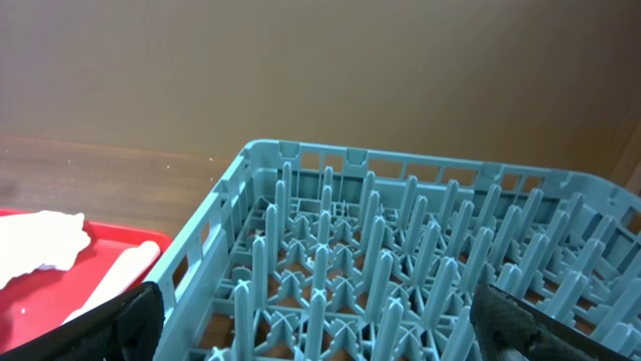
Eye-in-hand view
[request] Need depth of the plain brown wall at pixel <300, 70> from the camera. (Unit: cm) Roughly is fine.
[reply] The depth at the plain brown wall at pixel <300, 70> is 56 centimetres.
[request] Pixel <560, 144> and pixel <216, 215>: which one is nearer to the camera?
[reply] Of pixel <560, 144> and pixel <216, 215>, the lower depth value goes to pixel <216, 215>.
[request] Camera distance of pixel <17, 17>, in cm? Roughly is fine.
[reply] The depth of pixel <17, 17> is 55 centimetres.
[request] I want to know how far pixel <66, 103> is from the camera. (Unit: cm) Roughly is fine.
[reply] The photo places pixel <66, 103> at a depth of 61 centimetres.
[request] Pixel <202, 148> is how far from the camera, in cm? Roughly is fine.
[reply] Relative to the camera, pixel <202, 148> sits at a depth of 64 centimetres.
[request] Distance, pixel <216, 215> to the plain brown wall at pixel <300, 70>, in cm? Roughly is fine.
[reply] Taking depth into account, pixel <216, 215> and the plain brown wall at pixel <300, 70> are 33 centimetres apart.
